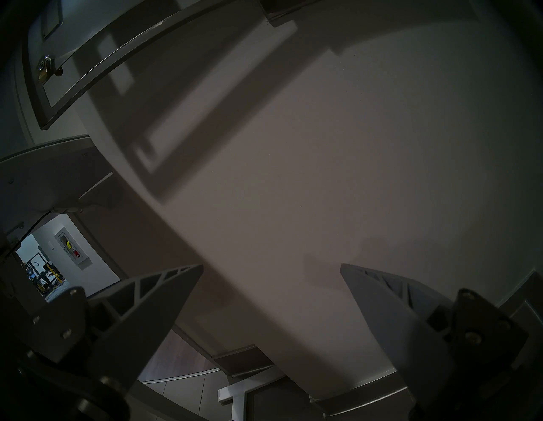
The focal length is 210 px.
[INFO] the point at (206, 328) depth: 785 millimeters
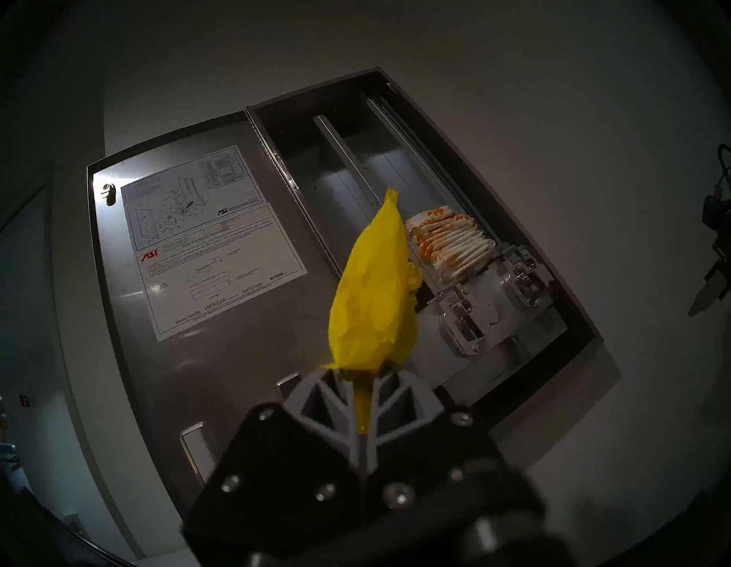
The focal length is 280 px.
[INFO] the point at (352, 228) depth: 521 millimeters
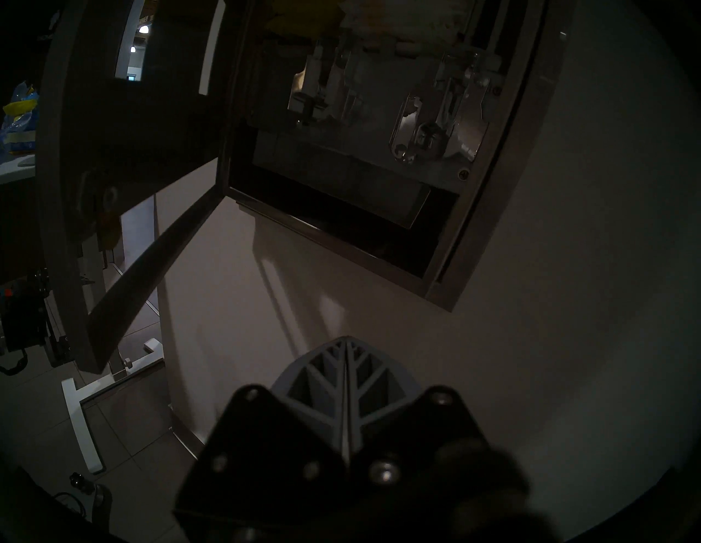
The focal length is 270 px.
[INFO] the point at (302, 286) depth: 384 millimeters
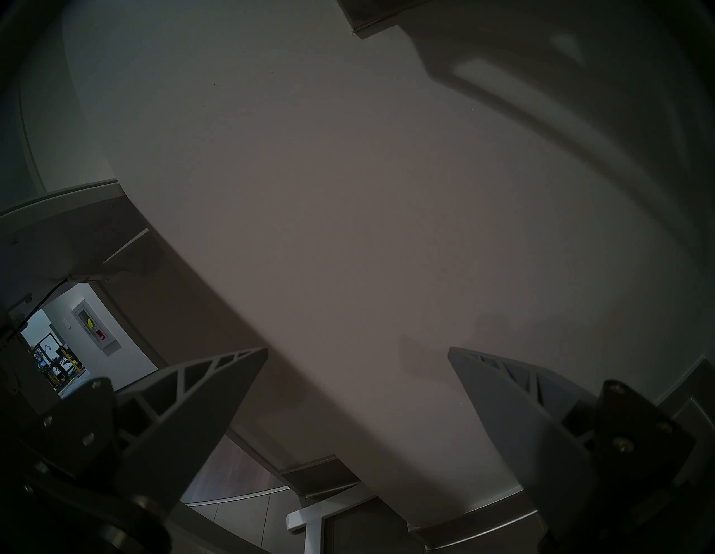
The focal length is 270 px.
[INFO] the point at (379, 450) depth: 420 millimeters
